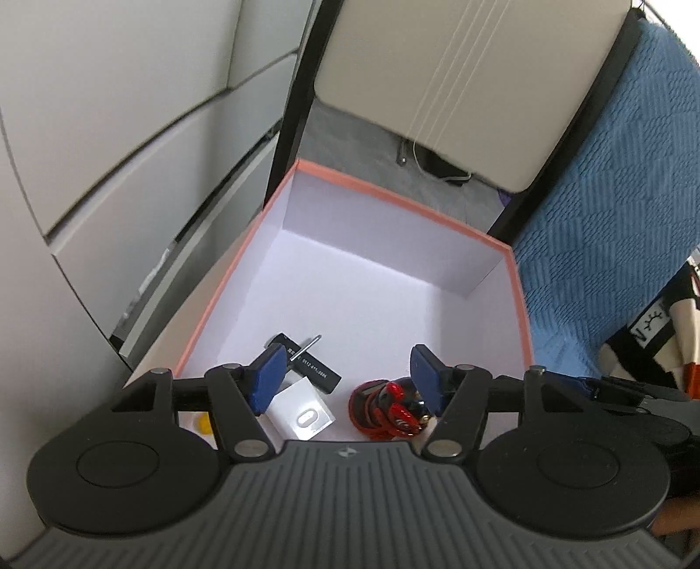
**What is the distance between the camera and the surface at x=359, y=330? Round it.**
It's about 42 cm away.

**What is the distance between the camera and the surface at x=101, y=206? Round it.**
It's about 28 cm away.

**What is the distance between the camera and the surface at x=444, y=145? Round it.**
It's about 38 cm away.

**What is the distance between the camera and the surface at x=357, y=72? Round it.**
It's about 35 cm away.

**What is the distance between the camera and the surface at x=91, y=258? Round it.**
It's about 29 cm away.

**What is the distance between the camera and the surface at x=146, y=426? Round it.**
It's about 6 cm away.

